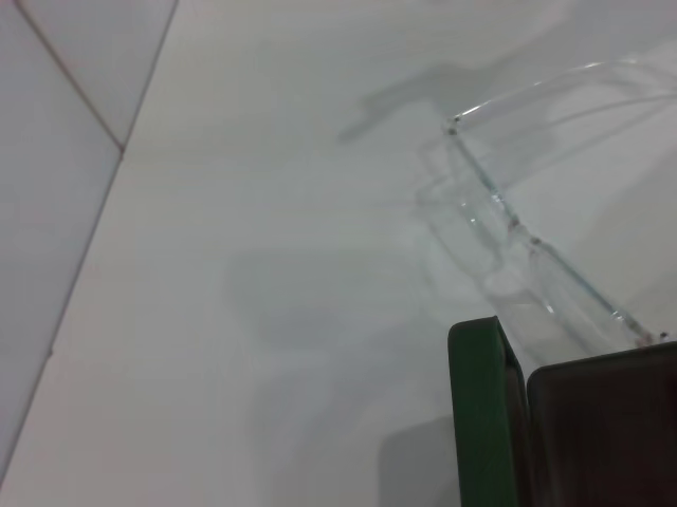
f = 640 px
[INFO] the spot at pixel (525,88) camera distance: 38.0 cm
[INFO] range to the spot at pixel (603,149): 34.6 cm
[INFO] the spot at pixel (288,419) depth: 30.2 cm
